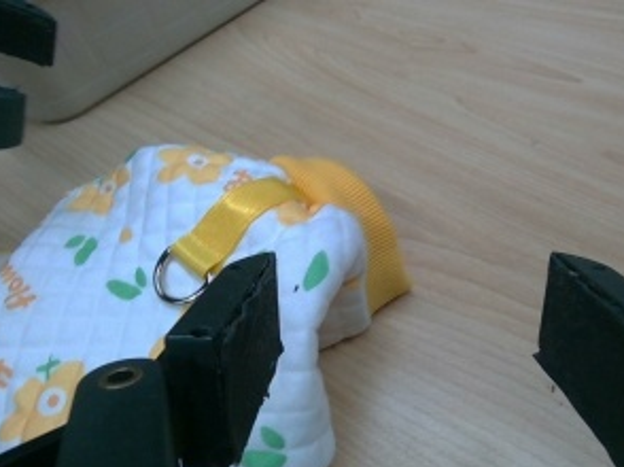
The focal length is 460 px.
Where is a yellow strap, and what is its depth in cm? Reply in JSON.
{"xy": [204, 249], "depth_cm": 15.8}
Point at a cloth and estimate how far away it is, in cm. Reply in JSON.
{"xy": [68, 313], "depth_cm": 16.0}
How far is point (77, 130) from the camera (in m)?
0.31
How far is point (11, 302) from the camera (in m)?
0.16
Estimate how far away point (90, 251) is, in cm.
17.3
